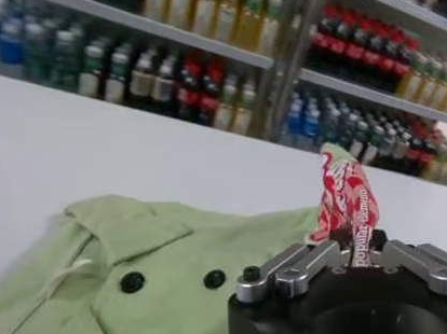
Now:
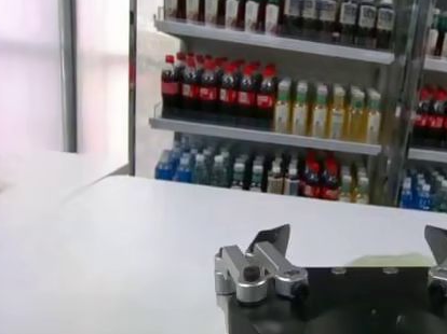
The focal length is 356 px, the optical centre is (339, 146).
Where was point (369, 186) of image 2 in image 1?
[256, 103]
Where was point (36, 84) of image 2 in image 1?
out of view
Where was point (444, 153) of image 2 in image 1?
[340, 81]
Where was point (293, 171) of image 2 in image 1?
[166, 70]
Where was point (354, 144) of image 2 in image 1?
[242, 52]
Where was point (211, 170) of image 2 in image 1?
[53, 48]
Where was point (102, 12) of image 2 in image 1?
out of view
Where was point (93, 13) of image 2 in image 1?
out of view
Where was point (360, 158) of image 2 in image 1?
[251, 70]
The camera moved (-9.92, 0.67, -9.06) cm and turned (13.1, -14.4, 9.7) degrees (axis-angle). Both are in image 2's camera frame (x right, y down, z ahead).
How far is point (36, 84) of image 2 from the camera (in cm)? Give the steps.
Same point in image 1: out of view, so can't triangulate
Depth by eye ≈ 183.7 cm
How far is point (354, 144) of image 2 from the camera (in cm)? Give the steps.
Same point in image 1: (242, 52)
Lens distortion: small
With the camera's turn undone = (242, 52) rotated by (-13.1, 14.4, -9.7) degrees = (328, 146)
Parallax in x = 328 − 354 = -26 px
Pixels from centre = 328 − 339 = -11 px
Depth = (focal length × move right − pixels from centre × move ahead) ÷ parallax = (356 × (-9.92) − (-11) × (-9.06)) ÷ (-26) = (-3531.52 − 99.66) ÷ (-26) = -3631.18 ÷ (-26) = 139.7 cm
